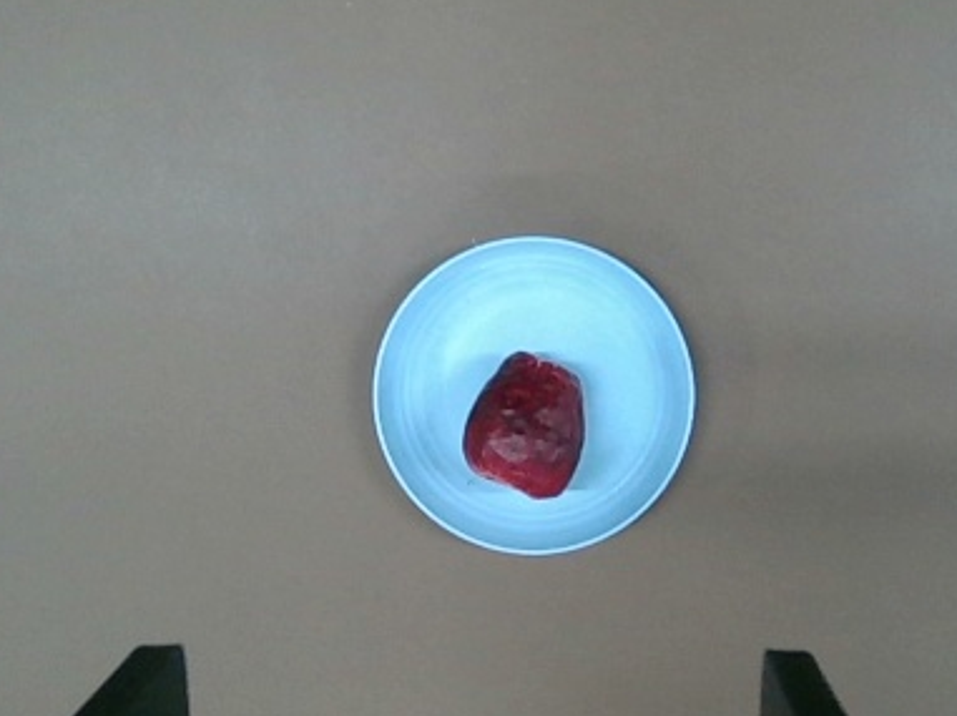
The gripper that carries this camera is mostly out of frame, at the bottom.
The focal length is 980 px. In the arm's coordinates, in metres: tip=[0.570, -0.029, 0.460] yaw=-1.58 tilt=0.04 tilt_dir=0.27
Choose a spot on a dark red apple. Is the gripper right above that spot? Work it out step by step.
Dark red apple: pixel (523, 428)
Going straight down, the gripper lands at: (525, 417)
Error right in the image ≈ -0.001 m
Error up in the image ≈ -0.006 m
Image right, in the arm's axes = (cos(yaw), sin(yaw)) = (cos(-1.58), sin(-1.58)) = (-0.009, -1.000)
Image up, in the arm's axes = (-sin(yaw), cos(yaw)) = (1.000, -0.009)
Move = error right * image right + error up * image up = -0.001 * (-0.009, -1.000) + (-0.006) * (1.000, -0.009) = (-0.006, 0.001) m
Target = tip + move = (0.570, -0.029) + (-0.006, 0.001) = (0.564, -0.028) m
Length of the move = sqrt((-0.006)^2 + 0.001^2) = 0.006 m
Lined up (within 0.02 m)? 0.006 < 0.02, so yes
